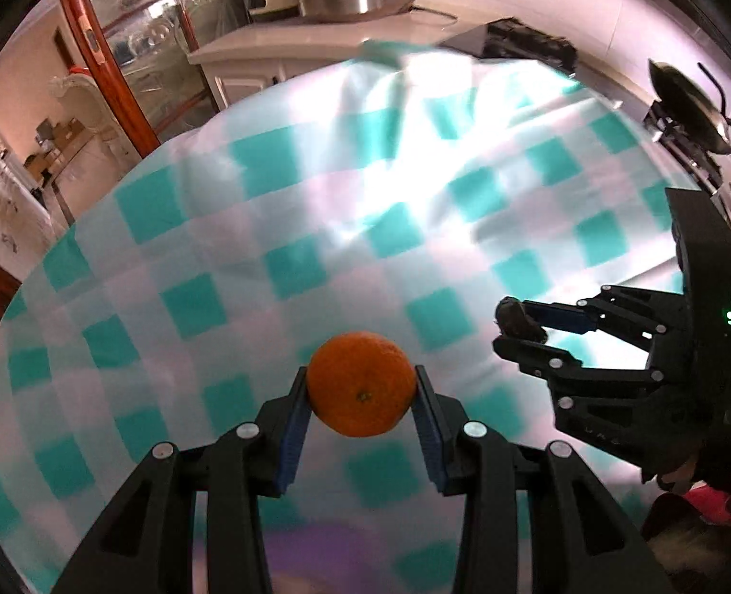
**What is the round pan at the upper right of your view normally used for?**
Cooking food

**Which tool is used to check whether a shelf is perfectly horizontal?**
A spirit level

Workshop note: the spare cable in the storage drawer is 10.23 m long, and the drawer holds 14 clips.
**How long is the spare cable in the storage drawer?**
10.23 m

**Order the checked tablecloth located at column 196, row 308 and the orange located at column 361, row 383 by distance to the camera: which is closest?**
the orange

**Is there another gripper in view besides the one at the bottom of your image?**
Yes, there is another black gripper on the right.

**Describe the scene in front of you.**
A black gripper holds a round orange fruit above a table covered with a teal and white checked cloth. On the right, another black gripper holds a small, dark, wrinkled object. A counter and a pan can be seen in the background.

